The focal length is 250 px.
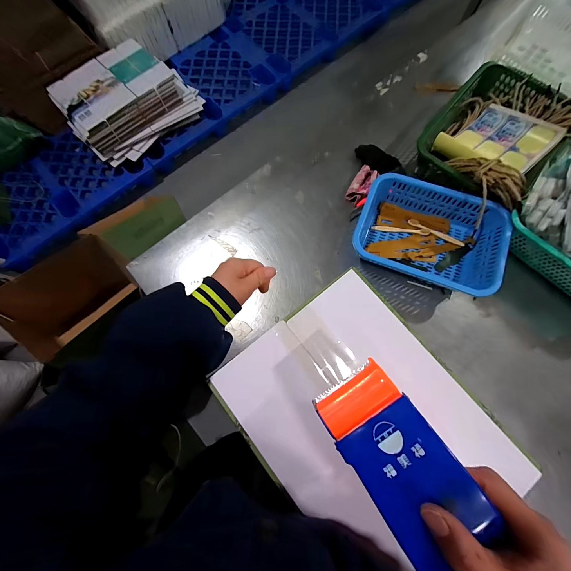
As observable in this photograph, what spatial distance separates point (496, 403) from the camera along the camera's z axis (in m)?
0.541

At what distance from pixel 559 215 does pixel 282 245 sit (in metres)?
0.580

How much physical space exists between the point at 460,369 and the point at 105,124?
1.856 metres

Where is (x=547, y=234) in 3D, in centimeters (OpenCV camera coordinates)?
(55.1, -10.8, 52.2)

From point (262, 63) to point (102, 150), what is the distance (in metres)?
1.116

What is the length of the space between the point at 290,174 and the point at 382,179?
9.66 inches

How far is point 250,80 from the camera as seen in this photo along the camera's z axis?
157.6 cm

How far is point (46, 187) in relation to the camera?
1.527m

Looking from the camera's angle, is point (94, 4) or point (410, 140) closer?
point (410, 140)

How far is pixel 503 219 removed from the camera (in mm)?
544

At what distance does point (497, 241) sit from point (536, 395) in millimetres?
347

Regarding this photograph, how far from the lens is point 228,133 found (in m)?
1.657

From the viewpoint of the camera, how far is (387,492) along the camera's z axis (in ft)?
0.618

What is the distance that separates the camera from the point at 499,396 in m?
0.544

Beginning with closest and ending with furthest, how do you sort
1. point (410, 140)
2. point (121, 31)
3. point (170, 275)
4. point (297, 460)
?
point (297, 460)
point (170, 275)
point (410, 140)
point (121, 31)

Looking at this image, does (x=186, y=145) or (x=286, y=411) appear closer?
(x=286, y=411)

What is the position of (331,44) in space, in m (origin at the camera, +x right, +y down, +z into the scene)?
(0.300, -1.571, 1.620)

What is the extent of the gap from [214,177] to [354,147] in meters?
1.322

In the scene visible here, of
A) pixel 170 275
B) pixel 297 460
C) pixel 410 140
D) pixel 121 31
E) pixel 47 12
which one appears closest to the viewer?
pixel 297 460

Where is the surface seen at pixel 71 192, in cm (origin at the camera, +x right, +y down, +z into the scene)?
(-127.2, -55.2, 148.1)

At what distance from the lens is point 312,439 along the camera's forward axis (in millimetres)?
285

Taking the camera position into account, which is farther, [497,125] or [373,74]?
[373,74]

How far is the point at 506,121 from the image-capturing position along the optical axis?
0.653m
